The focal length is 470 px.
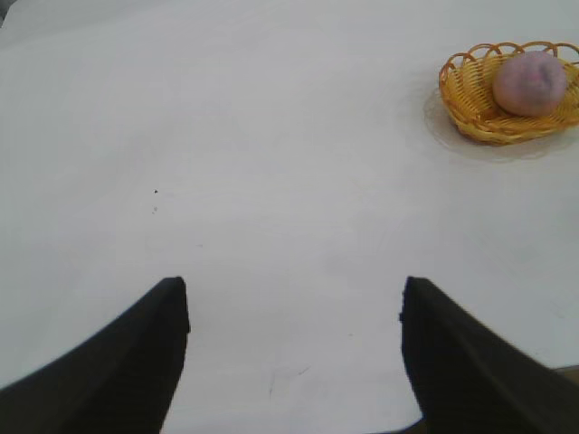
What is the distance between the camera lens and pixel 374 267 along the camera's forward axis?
383 millimetres

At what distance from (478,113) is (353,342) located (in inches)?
10.56

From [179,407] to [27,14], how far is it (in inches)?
20.00

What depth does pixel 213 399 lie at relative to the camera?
12.71 inches

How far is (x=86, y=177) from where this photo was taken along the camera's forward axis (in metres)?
0.431

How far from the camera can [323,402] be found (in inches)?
12.72

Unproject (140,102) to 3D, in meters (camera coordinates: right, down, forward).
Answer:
(-0.161, -0.107, 0.488)

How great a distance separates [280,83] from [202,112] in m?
0.092

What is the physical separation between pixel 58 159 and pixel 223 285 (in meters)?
0.209

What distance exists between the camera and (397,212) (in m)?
0.414

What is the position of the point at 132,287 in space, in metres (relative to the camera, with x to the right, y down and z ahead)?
(-0.128, 0.064, 0.369)

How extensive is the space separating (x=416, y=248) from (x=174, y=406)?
22.3cm

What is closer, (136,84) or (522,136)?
(522,136)

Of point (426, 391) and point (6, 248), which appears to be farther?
point (6, 248)

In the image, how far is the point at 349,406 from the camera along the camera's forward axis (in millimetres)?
322

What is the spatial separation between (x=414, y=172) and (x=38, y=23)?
18.61 inches

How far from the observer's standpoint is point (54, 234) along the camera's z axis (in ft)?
1.296

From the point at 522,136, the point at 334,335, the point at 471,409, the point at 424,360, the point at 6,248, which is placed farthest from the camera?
the point at 522,136

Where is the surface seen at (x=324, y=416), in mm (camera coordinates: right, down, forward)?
(20, 143, 318)

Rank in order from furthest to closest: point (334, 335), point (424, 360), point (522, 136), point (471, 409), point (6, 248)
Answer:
1. point (522, 136)
2. point (6, 248)
3. point (334, 335)
4. point (424, 360)
5. point (471, 409)

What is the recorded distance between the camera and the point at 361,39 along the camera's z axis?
557 millimetres

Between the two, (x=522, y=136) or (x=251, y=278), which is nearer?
(x=251, y=278)

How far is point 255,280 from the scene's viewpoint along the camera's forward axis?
1.228 feet
